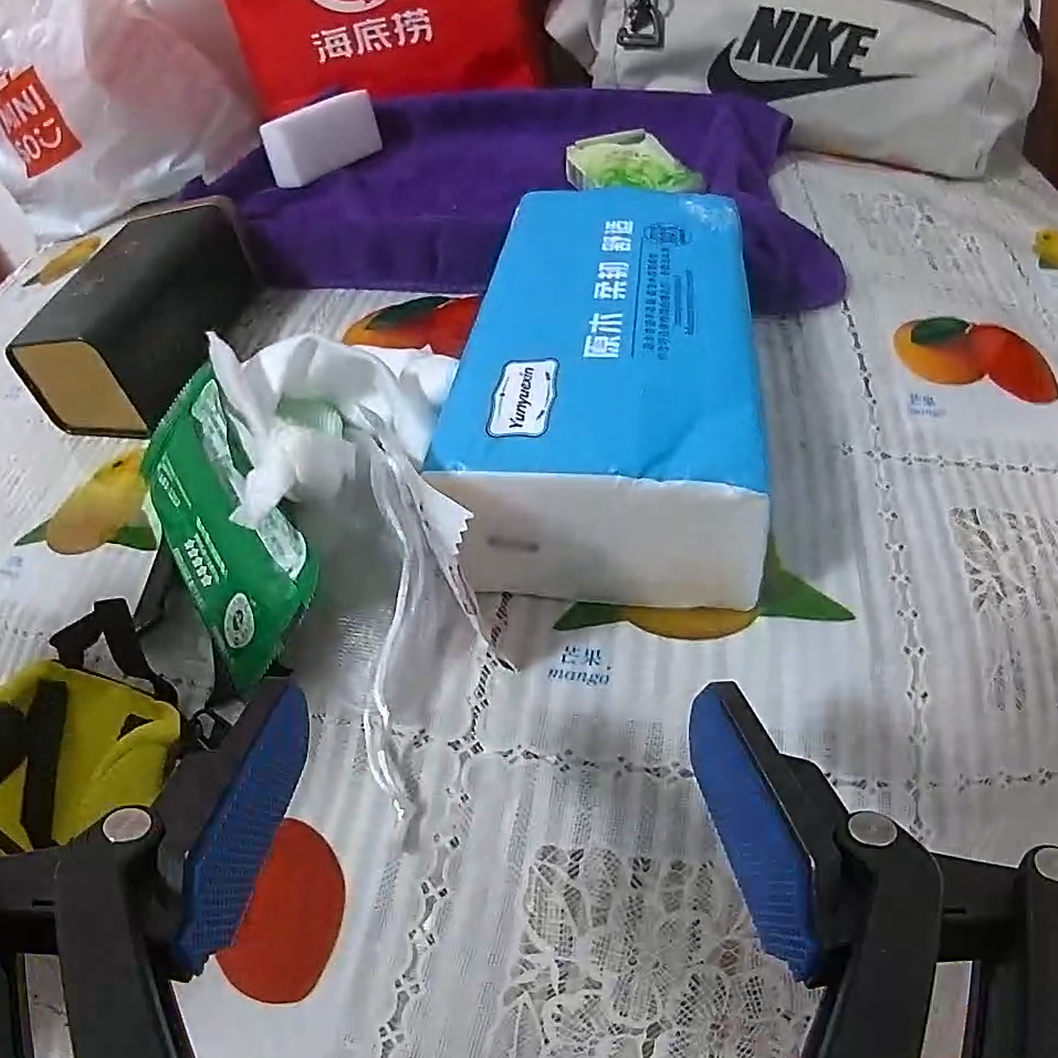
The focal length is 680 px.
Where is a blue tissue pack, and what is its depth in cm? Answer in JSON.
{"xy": [598, 443], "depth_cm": 16.2}
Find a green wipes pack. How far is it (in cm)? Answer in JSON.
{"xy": [249, 583], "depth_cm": 19.6}
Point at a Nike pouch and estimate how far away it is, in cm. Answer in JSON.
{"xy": [893, 54], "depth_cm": 31.0}
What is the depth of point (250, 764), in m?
0.088
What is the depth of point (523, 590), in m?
0.201
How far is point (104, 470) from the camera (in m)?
0.281
